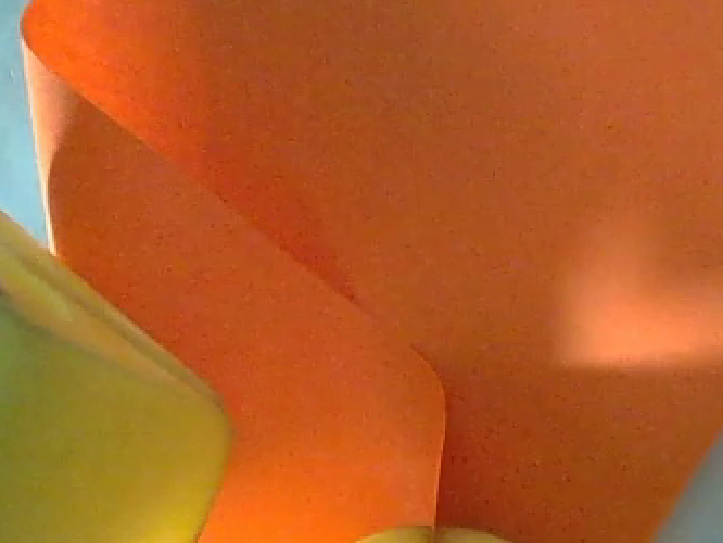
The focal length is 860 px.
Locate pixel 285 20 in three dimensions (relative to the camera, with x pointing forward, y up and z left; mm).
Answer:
(106, 31, 9)

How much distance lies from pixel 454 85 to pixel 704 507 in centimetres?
5.2

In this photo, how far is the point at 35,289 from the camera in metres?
0.066

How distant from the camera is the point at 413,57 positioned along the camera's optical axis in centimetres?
9.8

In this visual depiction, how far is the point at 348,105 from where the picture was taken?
0.102 m

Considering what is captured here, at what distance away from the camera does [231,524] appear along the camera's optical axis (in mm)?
104

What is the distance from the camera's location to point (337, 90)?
0.336 ft

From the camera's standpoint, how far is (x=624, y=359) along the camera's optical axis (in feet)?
0.283

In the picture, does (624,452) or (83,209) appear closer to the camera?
(624,452)

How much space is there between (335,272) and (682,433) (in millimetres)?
43

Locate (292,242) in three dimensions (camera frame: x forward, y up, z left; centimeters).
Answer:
(10.5, 0.4, 0.8)

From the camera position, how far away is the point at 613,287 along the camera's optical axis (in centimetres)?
8.7

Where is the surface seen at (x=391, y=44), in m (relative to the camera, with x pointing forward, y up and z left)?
(0.099, 0.027, -0.004)

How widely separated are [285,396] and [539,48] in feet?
0.162

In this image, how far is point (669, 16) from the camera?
84 millimetres

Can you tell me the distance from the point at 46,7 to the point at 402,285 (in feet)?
0.222

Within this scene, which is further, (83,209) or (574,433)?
(83,209)

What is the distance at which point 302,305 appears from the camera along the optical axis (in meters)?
0.102

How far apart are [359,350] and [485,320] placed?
15 millimetres

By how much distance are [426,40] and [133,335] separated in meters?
0.046

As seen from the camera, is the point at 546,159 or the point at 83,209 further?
the point at 83,209
